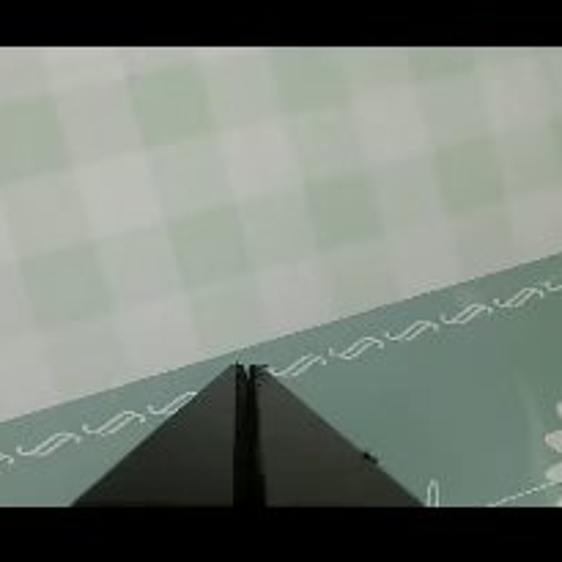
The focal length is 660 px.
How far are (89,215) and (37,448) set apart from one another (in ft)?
0.408

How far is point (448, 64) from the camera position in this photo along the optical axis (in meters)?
0.377

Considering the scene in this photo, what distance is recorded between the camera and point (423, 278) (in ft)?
1.248

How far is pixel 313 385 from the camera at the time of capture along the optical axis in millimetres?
369

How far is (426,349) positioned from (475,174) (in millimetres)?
105

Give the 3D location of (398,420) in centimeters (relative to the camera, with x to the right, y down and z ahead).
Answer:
(6.8, 8.0, 38.0)

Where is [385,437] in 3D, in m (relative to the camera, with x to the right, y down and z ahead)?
(0.060, 0.089, 0.378)

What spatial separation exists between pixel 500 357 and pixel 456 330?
0.033m

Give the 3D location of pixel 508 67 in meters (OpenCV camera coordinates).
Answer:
(0.131, -0.123, 0.385)

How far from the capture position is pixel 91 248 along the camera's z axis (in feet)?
1.112

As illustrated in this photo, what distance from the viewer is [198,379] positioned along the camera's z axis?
355mm

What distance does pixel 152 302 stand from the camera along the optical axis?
34.7 cm

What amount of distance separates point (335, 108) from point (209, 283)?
119 millimetres

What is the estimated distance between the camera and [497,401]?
0.392 metres

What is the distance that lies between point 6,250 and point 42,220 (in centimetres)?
2.3

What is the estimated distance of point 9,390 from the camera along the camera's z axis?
33.3 cm

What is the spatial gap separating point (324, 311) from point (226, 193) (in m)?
0.085

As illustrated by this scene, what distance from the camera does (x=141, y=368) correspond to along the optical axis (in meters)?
0.348
